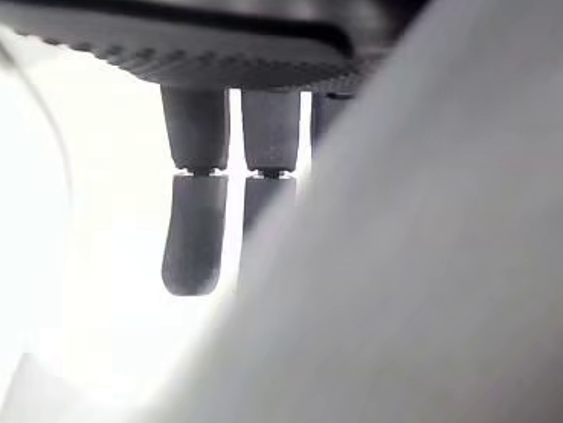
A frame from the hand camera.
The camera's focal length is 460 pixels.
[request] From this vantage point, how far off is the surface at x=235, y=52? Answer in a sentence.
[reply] Along the camera's viewing axis, the surface at x=235, y=52 is 6.7 centimeters out.
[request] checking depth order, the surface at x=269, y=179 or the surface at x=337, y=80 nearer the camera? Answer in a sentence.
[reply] Between the surface at x=269, y=179 and the surface at x=337, y=80, the one more in the foreground is the surface at x=337, y=80.
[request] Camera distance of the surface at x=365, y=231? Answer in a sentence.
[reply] The image puts the surface at x=365, y=231 at a depth of 4.0 centimeters.
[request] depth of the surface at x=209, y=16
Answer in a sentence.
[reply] The surface at x=209, y=16 sits 5.9 centimeters from the camera.
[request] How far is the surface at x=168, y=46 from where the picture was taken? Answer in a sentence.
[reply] The surface at x=168, y=46 sits 6.7 centimeters from the camera.
